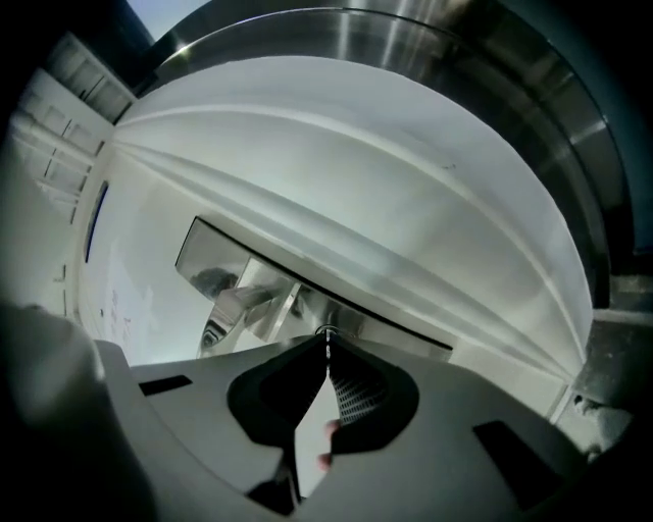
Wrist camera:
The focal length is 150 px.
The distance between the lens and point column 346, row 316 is 129 millimeters.
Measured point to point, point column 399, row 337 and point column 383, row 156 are 154 millimeters apart.
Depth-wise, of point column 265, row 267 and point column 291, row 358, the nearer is point column 291, row 358.
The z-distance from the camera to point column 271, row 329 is 129 millimeters.
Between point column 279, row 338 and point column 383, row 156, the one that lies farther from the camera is point column 279, row 338.
